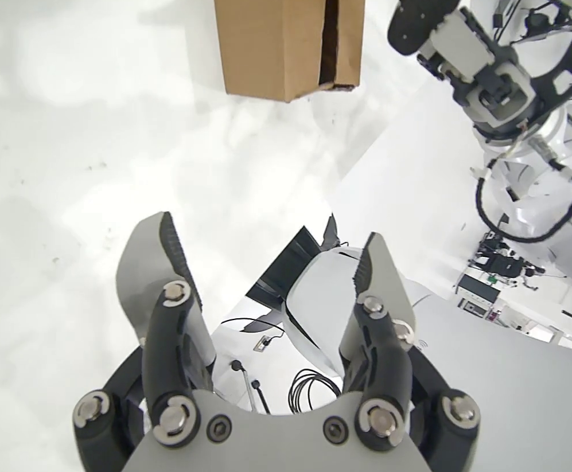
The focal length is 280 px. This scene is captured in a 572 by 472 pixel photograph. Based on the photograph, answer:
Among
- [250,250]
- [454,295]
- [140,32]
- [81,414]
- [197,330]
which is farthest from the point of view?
[454,295]

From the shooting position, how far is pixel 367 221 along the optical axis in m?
2.21

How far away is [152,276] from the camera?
9.5 cm

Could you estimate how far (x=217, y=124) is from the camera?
24.8 centimetres

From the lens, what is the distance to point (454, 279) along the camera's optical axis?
229.29 inches

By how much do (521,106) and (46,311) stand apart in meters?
0.42

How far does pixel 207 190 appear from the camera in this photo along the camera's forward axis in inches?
10.68

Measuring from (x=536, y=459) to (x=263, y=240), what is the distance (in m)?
0.38

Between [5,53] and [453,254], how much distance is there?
563.2 centimetres

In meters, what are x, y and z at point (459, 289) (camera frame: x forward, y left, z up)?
(6.545, -4.121, -1.280)

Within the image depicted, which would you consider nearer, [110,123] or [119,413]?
[119,413]

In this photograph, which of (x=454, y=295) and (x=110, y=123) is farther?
(x=454, y=295)

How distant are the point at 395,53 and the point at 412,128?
74.88 inches

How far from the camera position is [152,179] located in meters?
0.23

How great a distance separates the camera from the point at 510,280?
5.71m

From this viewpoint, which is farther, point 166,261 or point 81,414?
point 166,261

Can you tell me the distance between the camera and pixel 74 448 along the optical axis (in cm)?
28.9

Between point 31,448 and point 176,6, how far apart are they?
437mm

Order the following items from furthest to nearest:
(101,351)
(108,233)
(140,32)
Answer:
(101,351) > (108,233) > (140,32)

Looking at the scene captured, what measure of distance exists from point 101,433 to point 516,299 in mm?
7633

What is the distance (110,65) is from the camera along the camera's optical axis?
0.18m

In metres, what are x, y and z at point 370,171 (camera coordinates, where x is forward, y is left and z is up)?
(1.896, -0.580, 0.443)

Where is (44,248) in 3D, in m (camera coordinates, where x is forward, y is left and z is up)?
(0.196, 0.184, -0.009)
